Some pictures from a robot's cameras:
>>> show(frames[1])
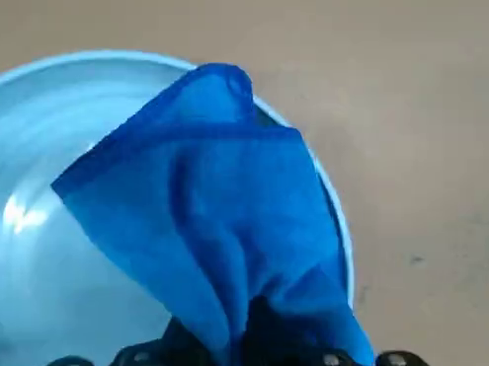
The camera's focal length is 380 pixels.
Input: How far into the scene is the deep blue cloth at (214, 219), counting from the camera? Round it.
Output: 13 centimetres
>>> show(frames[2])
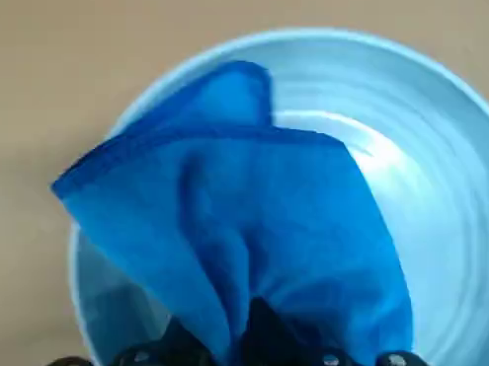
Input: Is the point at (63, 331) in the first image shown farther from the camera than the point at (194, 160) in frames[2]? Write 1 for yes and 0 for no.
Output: 1
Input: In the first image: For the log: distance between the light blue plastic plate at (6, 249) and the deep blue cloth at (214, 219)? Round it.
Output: 11 centimetres
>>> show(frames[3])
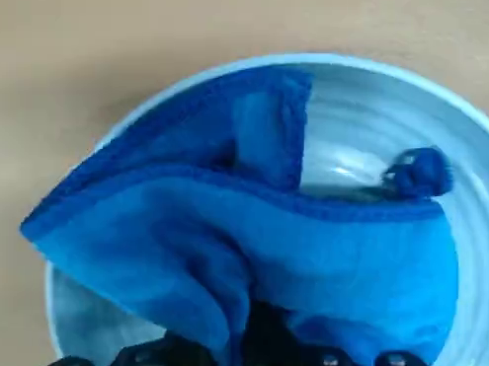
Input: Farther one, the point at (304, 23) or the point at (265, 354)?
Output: the point at (304, 23)
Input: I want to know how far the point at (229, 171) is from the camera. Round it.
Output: 14 centimetres
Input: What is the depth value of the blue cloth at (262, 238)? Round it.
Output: 13 centimetres
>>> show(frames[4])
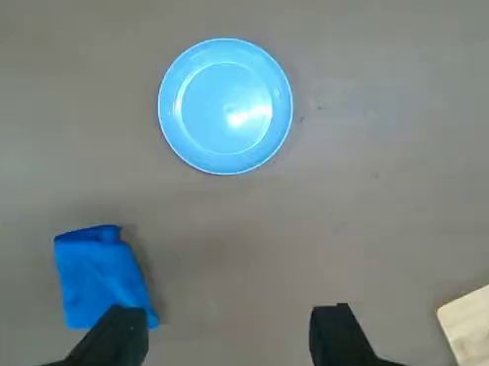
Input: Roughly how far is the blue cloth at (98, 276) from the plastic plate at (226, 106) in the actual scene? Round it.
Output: 32 centimetres
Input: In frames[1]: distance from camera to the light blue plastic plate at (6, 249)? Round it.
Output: 18 centimetres
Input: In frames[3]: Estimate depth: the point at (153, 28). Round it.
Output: 15 centimetres
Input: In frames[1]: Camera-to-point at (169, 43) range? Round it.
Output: 18 centimetres
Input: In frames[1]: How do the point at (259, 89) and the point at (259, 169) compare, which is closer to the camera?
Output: the point at (259, 169)
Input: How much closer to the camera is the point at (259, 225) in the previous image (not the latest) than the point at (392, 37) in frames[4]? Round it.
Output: 44 centimetres
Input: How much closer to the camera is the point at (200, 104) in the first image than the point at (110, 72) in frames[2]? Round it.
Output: 3 centimetres
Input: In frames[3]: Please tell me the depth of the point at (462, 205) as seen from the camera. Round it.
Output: 14 centimetres
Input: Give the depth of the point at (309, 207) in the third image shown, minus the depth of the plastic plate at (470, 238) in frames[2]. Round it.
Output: -4 centimetres
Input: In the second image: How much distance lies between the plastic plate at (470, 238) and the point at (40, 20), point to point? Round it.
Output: 22 centimetres
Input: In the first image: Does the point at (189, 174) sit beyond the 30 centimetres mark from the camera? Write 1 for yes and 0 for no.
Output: 0
